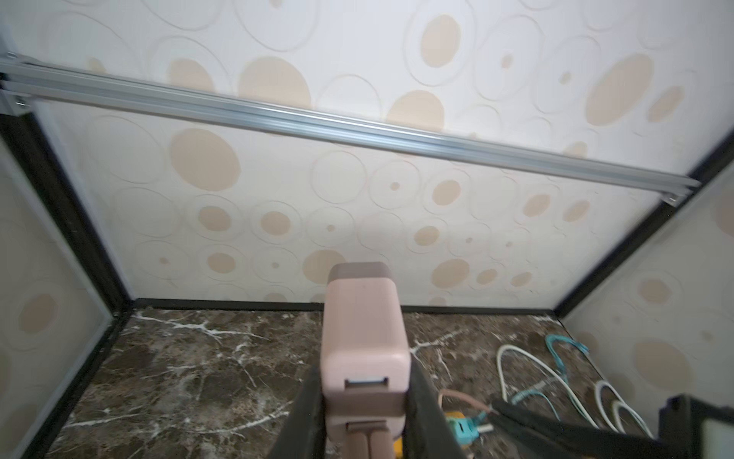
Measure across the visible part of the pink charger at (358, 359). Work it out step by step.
Actual size ≈ 2.4 cm
Edge pixels: (320, 360), (410, 359)
Size in the image = √((410 - 320)² + (360 - 359)²) = 90 px
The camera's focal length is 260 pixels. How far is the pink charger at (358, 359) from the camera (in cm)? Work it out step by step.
Distance = focal length · actual size / size in the image = 260 · 2.4 / 90 = 6.9 cm
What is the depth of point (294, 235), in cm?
54.5
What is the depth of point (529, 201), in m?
0.565
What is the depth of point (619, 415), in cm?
58.5
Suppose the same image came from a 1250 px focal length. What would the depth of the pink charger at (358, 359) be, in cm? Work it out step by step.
Distance = focal length · actual size / size in the image = 1250 · 2.4 / 90 = 33.3 cm
